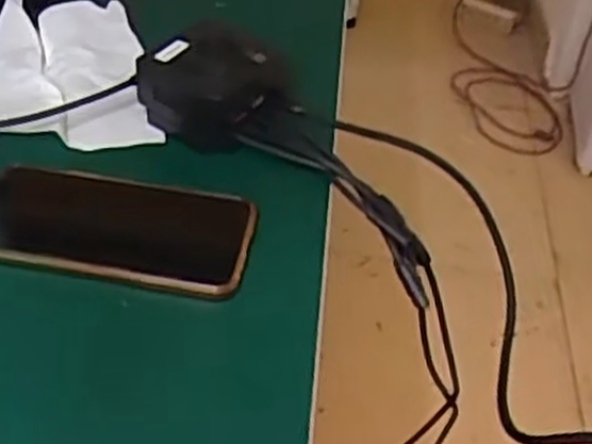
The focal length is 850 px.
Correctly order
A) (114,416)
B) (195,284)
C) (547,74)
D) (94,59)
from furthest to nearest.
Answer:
(547,74), (94,59), (195,284), (114,416)

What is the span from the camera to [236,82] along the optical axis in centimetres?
54.9

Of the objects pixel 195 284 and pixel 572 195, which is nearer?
pixel 195 284

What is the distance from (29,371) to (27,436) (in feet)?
0.133

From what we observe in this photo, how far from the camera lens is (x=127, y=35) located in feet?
2.168

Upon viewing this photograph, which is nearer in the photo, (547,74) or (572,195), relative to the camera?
(572,195)

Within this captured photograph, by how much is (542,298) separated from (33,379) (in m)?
1.300

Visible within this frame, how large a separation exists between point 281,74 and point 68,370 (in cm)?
25.3

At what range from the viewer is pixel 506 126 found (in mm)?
2077

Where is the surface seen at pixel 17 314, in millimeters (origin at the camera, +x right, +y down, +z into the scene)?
(-156, 52, 463)

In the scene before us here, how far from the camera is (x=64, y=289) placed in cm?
47.7

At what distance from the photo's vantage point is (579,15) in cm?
197.2

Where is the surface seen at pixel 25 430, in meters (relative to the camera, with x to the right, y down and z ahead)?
(-0.133, 0.102, 0.406)

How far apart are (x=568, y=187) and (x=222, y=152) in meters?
1.448

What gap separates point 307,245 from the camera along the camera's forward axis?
50.7 centimetres

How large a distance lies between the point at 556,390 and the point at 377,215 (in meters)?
1.067

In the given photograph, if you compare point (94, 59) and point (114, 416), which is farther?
point (94, 59)

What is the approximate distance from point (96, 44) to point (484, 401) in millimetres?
1060

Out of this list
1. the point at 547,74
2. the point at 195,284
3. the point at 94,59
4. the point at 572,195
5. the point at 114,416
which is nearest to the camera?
the point at 114,416

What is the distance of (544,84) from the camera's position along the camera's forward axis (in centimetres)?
219.6

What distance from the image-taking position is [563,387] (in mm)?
1495

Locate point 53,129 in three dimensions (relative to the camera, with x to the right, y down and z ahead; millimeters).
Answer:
(-166, -63, 563)

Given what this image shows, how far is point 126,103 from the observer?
1.963ft
